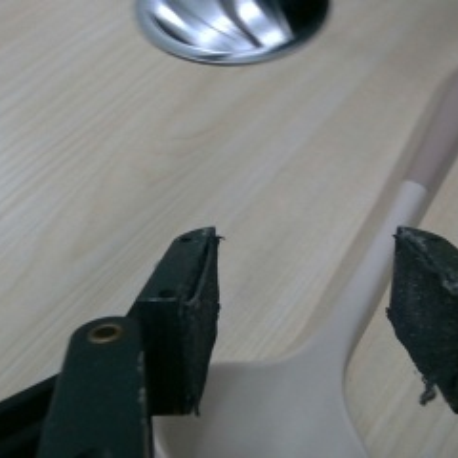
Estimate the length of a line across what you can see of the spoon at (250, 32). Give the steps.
Real size ~ 12.2 cm
Edge pixels: (144, 32), (315, 32)
Apparent size = 315 - 144 = 171 px
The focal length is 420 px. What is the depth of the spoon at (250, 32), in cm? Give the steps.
Depth = focal length * real size / apparent size = 420 * 12.2 / 171 = 30.0 cm
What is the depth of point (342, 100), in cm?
26.5
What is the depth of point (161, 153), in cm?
24.3
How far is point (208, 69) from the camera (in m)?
0.28
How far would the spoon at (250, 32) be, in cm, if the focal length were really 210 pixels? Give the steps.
Depth = focal length * real size / apparent size = 210 * 12.2 / 171 = 15.0 cm
